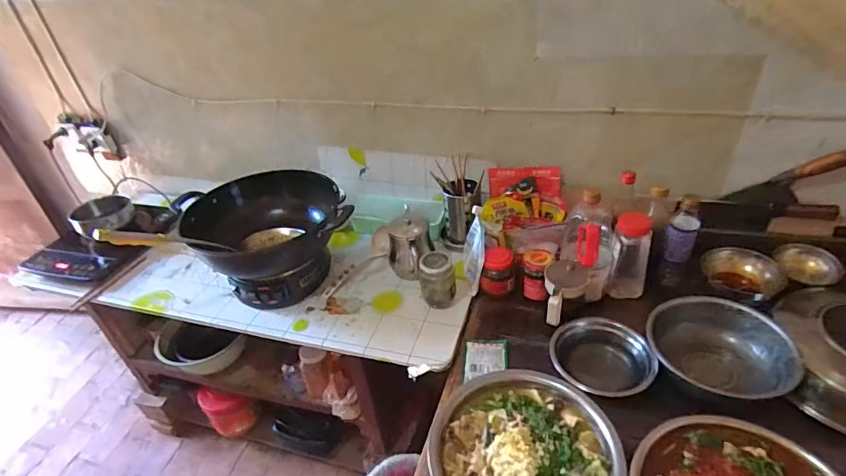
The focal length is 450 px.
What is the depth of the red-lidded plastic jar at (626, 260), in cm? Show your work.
Endpoints: (636, 211), (625, 299)
Real size ≈ 20.1 cm
Size in pixels = √((636 - 625)² + (299 - 211)²) = 89 px
Depth = focal length × real size / size in pixels = 450 × 20.1 / 89 = 101.6 cm
